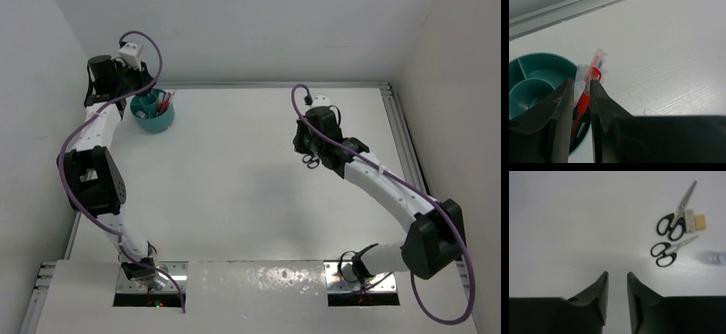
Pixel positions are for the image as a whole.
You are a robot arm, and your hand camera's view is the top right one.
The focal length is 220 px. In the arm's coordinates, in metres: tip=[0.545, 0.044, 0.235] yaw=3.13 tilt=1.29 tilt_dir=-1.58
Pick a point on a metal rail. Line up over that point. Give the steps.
Metal rail: at (593, 4)
Going straight down, the gripper lands at: (585, 114)
Offset right in the picture ≈ 0.013 m
Offset up in the picture ≈ 0.244 m
Picture right, in the arm's axes = (cos(yaw), sin(yaw)) = (cos(3.13), sin(3.13)) = (-1.000, 0.012)
Picture up, in the arm's axes = (-sin(yaw), cos(yaw)) = (-0.012, -1.000)
Move = offset right · picture right + offset up · picture up = 0.013 · (-1.000, 0.012) + 0.244 · (-0.012, -1.000) = (-0.016, -0.244) m
Goal = tip + move = (0.545, 0.044) + (-0.016, -0.244) = (0.529, -0.200) m
Distance to move = √((-0.016)² + (-0.244)²) = 0.245 m
Lined up to begin with (within 0.02 m)? 0.245 ≥ 0.02, so no
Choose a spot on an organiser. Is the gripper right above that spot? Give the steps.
Organiser: at (521, 90)
Going straight down, the gripper lands at: (585, 114)
Offset right in the picture ≈ -0.084 m
Offset up in the picture ≈ 0.031 m
Picture right, in the arm's axes = (cos(yaw), sin(yaw)) = (cos(3.13), sin(3.13)) = (-1.000, 0.012)
Picture up, in the arm's axes = (-sin(yaw), cos(yaw)) = (-0.012, -1.000)
Move = offset right · picture right + offset up · picture up = -0.084 · (-1.000, 0.012) + 0.031 · (-0.012, -1.000) = (0.084, -0.032) m
Goal = tip + move = (0.545, 0.044) + (0.084, -0.032) = (0.629, 0.012) m
Distance to move = √(0.084² + (-0.032)²) = 0.090 m
Lined up (within 0.02 m)? 0.090 ≥ 0.02, so no
